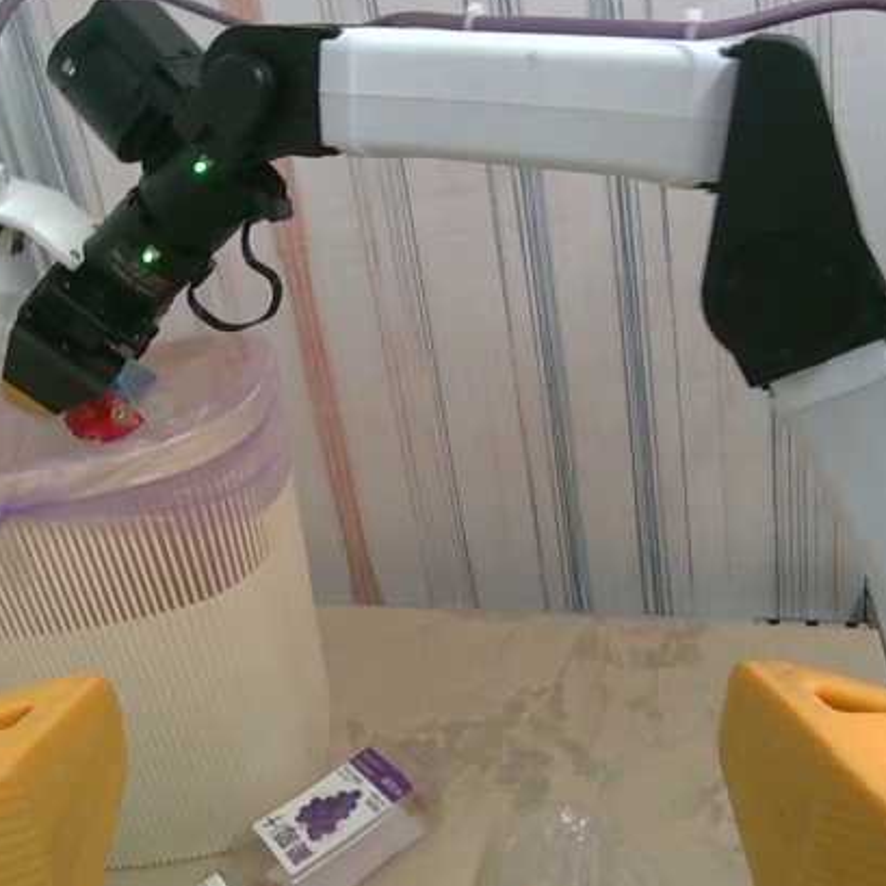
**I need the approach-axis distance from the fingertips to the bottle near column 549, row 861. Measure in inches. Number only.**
8.9

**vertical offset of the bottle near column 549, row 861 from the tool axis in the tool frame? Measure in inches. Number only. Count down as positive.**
13.8

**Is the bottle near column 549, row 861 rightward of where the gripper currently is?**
Yes.

